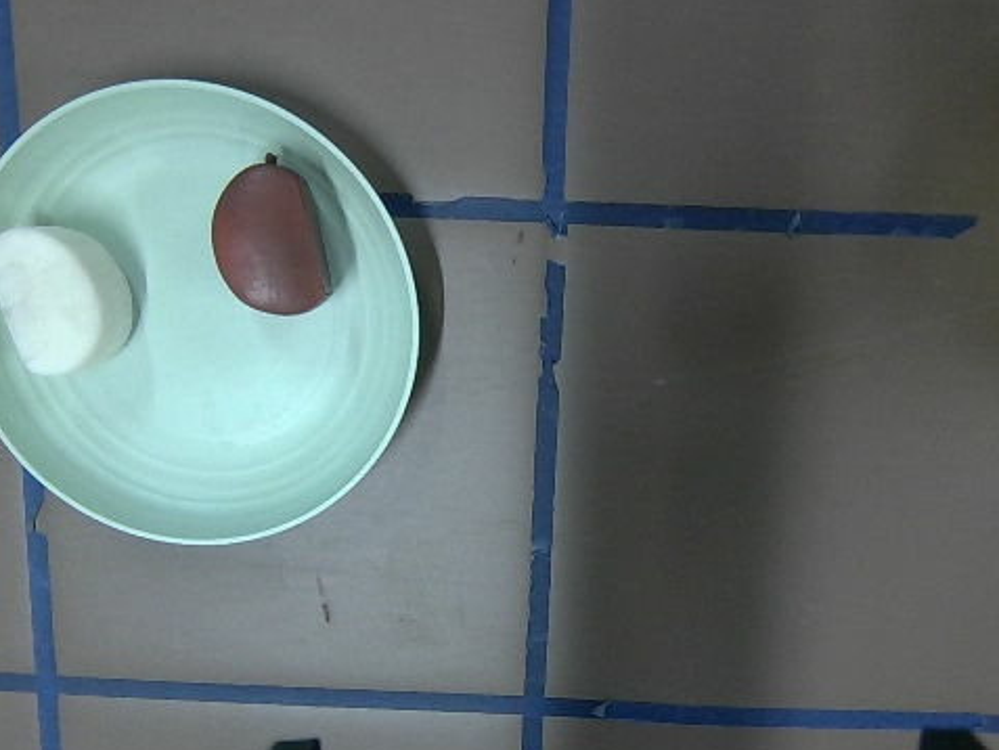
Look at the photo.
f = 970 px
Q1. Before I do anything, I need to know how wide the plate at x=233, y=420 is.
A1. 19.7 centimetres

